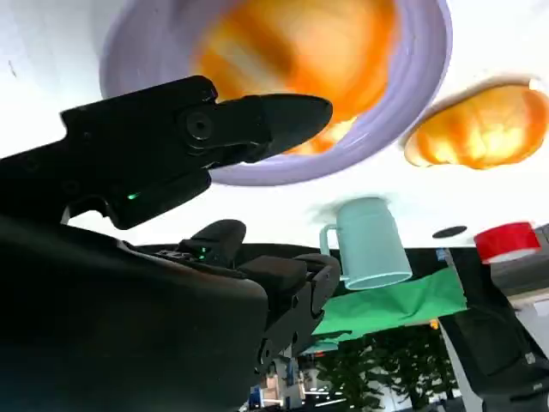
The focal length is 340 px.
Give the depth of the plate @ x=412, y=95 relative to the camera. I need it in cm. No need to be exact. The camera is 23 cm from the plate @ x=412, y=95.
Pixel x=415, y=230 further away than pixel x=414, y=148? Yes.
Find the depth of pixel x=177, y=227. I need it in cm. No need to be exact. Somewhere near 41 cm.
Are the camera and pixel x=118, y=53 separated by more than 40 cm? No.
Pixel x=412, y=164 or pixel x=533, y=352, which one's closer? Pixel x=412, y=164 is nearer.
